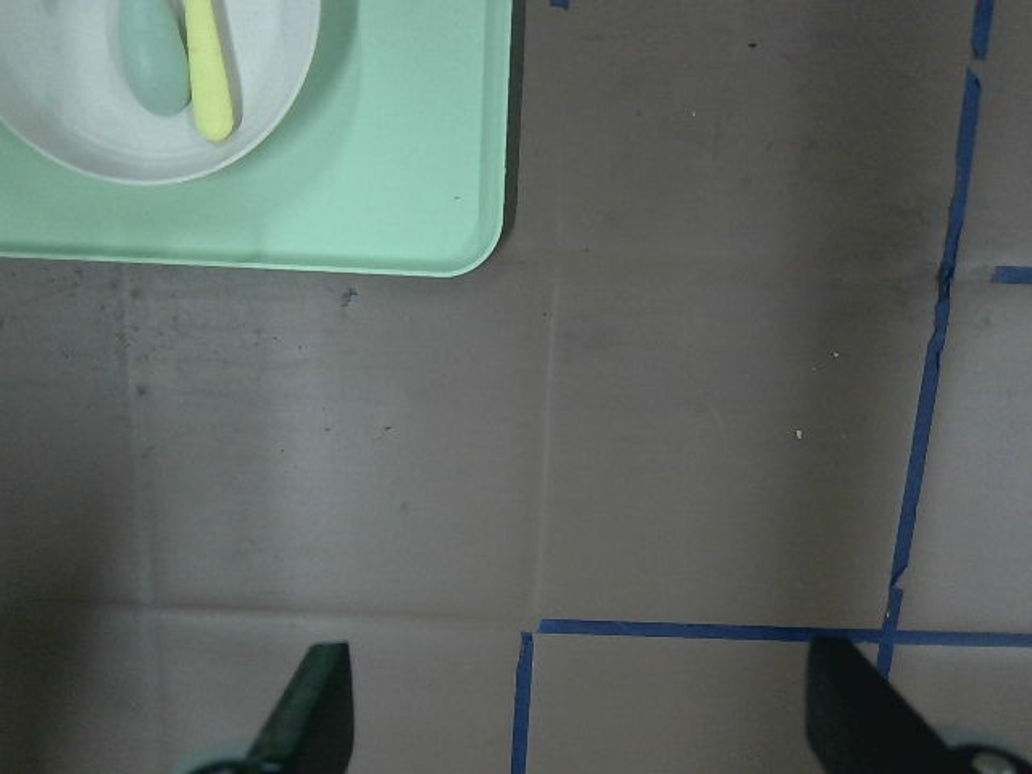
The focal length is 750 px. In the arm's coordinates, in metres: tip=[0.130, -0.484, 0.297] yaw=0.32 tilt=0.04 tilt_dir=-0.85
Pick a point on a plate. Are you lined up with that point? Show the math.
Plate: pixel (95, 129)
Going straight down, the gripper lands at: (535, 415)
Gap right in the picture ≈ -0.244 m
Gap up in the picture ≈ 0.173 m
Picture right, in the arm's axes = (cos(yaw), sin(yaw)) = (cos(0.32), sin(0.32)) = (0.949, 0.315)
Picture up, in the arm's axes = (-sin(yaw), cos(yaw)) = (-0.315, 0.949)
Move = gap right × picture right + gap up × picture up = -0.244 × (0.949, 0.315) + 0.173 × (-0.315, 0.949) = (-0.286, 0.087) m
New position = tip + move = (0.130, -0.484) + (-0.286, 0.087) = (-0.156, -0.397) m
Length of the move = √((-0.286)² + 0.087²) = 0.299 m
Lined up (within 0.02 m)? 0.299 ≥ 0.02, so no
